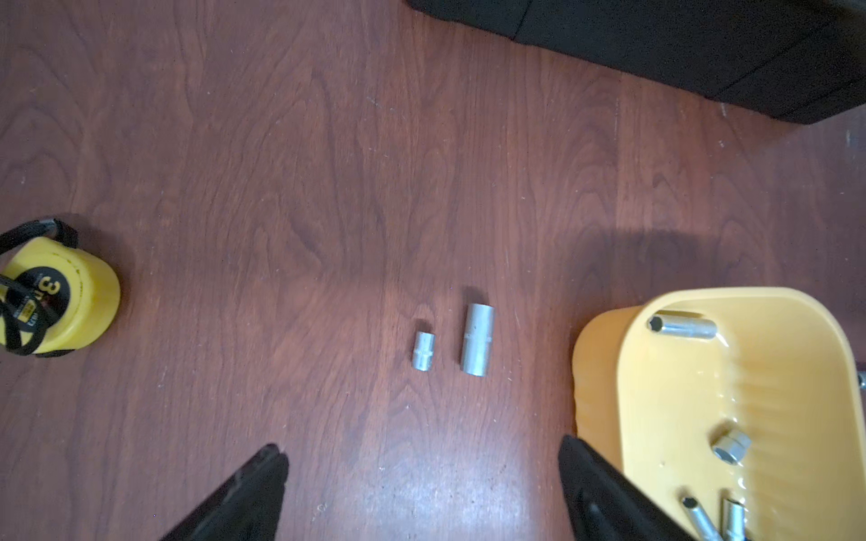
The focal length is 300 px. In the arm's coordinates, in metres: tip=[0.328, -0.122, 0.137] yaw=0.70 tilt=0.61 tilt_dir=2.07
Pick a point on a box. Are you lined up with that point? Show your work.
Box: pixel (679, 397)
Where the gripper would land if it went straight down: (403, 375)
Error right in the picture ~ 0.220 m
Error up in the picture ~ -0.022 m
Picture right, in the arm's axes = (cos(yaw), sin(yaw)) = (cos(0.70), sin(0.70)) = (0.765, 0.644)
Picture up, in the arm's axes = (-sin(yaw), cos(yaw)) = (-0.644, 0.765)
Move = error right * picture right + error up * picture up = 0.220 * (0.765, 0.644) + (-0.022) * (-0.644, 0.765) = (0.182, 0.125) m
New position = tip + move = (0.328, -0.122) + (0.182, 0.125) = (0.510, 0.003) m
Length of the move = sqrt(0.182**2 + 0.125**2) = 0.221 m
Lined up (within 0.02 m)? 0.221 >= 0.02, so no
